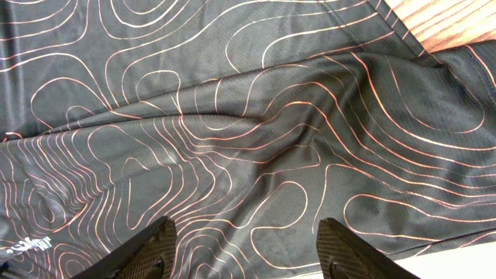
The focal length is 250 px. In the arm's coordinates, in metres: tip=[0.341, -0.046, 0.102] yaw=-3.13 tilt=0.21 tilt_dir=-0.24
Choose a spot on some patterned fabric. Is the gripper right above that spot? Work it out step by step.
Patterned fabric: pixel (252, 117)
Where the gripper would land: (275, 132)
Error right in the picture: about -0.019 m
Error up in the picture: about 0.010 m
Picture right, in the arm's axes = (cos(yaw), sin(yaw)) = (cos(-3.13), sin(-3.13)) = (-1.000, -0.012)
Picture up, in the arm's axes = (-sin(yaw), cos(yaw)) = (0.012, -1.000)
Move = error right * picture right + error up * picture up = -0.019 * (-1.000, -0.012) + 0.010 * (0.012, -1.000) = (0.019, -0.010) m
New position = tip + move = (0.341, -0.046) + (0.019, -0.010) = (0.360, -0.056) m
Length of the move = sqrt(0.019^2 + (-0.010)^2) = 0.021 m
Lined up (within 0.02 m)? 0.021 >= 0.02, so no
